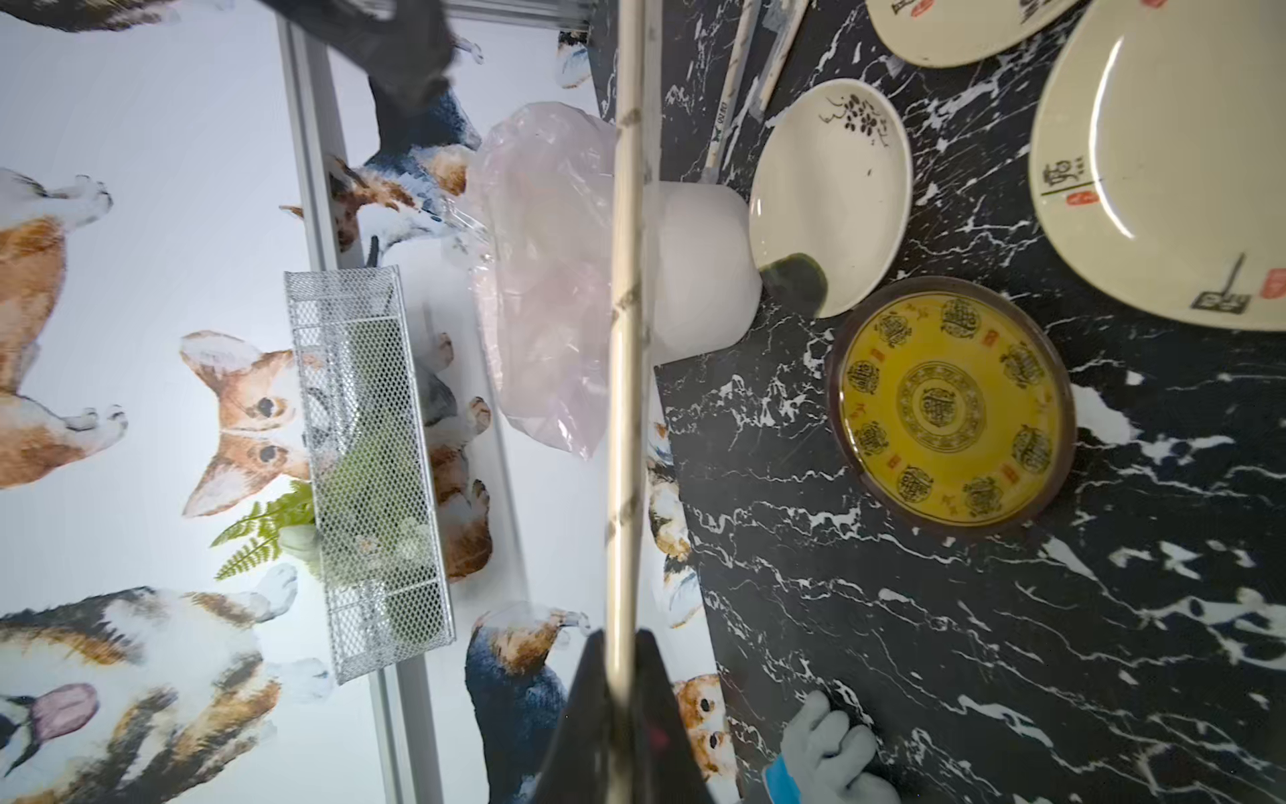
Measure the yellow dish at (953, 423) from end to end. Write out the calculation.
Actual size ≈ 14.2 cm
Endpoints: (948, 527), (956, 280)
Size in pixels = √((956 − 948)² + (527 − 280)²) = 247 px
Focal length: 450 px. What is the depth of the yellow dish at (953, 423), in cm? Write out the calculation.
Depth = focal length × actual size / size in pixels = 450 × 14.2 / 247 = 25.9 cm
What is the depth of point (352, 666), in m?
0.43
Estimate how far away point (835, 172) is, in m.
0.33
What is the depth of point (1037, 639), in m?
0.26
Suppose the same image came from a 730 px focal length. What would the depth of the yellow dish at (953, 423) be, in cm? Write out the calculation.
Depth = focal length × actual size / size in pixels = 730 × 14.2 / 247 = 42.0 cm
